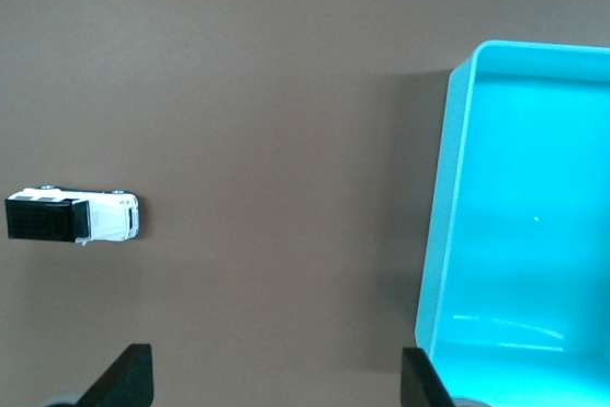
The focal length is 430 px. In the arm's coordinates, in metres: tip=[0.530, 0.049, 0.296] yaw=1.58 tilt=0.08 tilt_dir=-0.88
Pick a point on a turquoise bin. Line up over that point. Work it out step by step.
Turquoise bin: at (537, 321)
Where the gripper would land: (312, 209)
Error right in the picture ≈ 0.252 m
Error up in the picture ≈ -0.132 m
Picture right, in the arm's axes = (cos(yaw), sin(yaw)) = (cos(1.58), sin(1.58)) = (-0.009, 1.000)
Picture up, in the arm's axes = (-sin(yaw), cos(yaw)) = (-1.000, -0.009)
Move = error right × picture right + error up × picture up = 0.252 × (-0.009, 1.000) + (-0.132) × (-1.000, -0.009) = (0.130, 0.253) m
Target = tip + move = (0.530, 0.049) + (0.130, 0.253) = (0.660, 0.302) m
Length of the move = √(0.130² + 0.253²) = 0.284 m
Already lined up (within 0.02 m)? 0.284 ≥ 0.02, so no
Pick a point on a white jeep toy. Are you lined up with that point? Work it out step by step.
White jeep toy: at (46, 212)
Where the gripper would land: (312, 209)
Error right in the picture ≈ -0.263 m
Error up in the picture ≈ 0.008 m
Picture right, in the arm's axes = (cos(yaw), sin(yaw)) = (cos(1.58), sin(1.58)) = (-0.009, 1.000)
Picture up, in the arm's axes = (-sin(yaw), cos(yaw)) = (-1.000, -0.009)
Move = error right × picture right + error up × picture up = -0.263 × (-0.009, 1.000) + 0.008 × (-1.000, -0.009) = (-0.006, -0.263) m
Target = tip + move = (0.530, 0.049) + (-0.006, -0.263) = (0.524, -0.214) m
Length of the move = √((-0.006)² + (-0.263)²) = 0.263 m
Lined up (within 0.02 m)? 0.263 ≥ 0.02, so no
